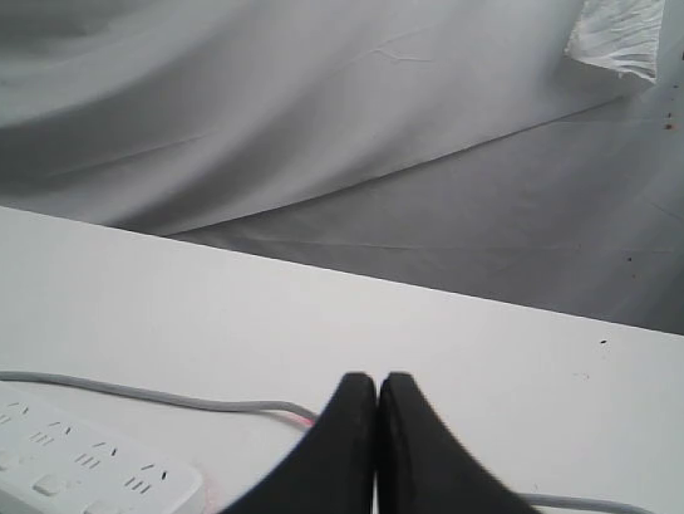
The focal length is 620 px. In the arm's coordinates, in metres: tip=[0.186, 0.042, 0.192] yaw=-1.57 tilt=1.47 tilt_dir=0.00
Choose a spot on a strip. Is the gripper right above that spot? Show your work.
Strip: pixel (69, 478)
Spot straight below the gripper: below the picture
Error right in the picture ~ -0.169 m
Error up in the picture ~ 0.191 m
Picture right, in the arm's axes = (cos(yaw), sin(yaw)) = (cos(-1.57), sin(-1.57)) = (0.001, -1.000)
Picture up, in the arm's axes = (-sin(yaw), cos(yaw)) = (1.000, 0.001)
Move = error right * picture right + error up * picture up = -0.169 * (0.001, -1.000) + 0.191 * (1.000, 0.001) = (0.191, 0.169) m
Target = tip + move = (0.186, 0.042) + (0.191, 0.169) = (0.377, 0.211) m
Length of the move = sqrt(0.191**2 + 0.169**2) = 0.255 m
Lined up (within 0.02 m)? 0.255 >= 0.02, so no
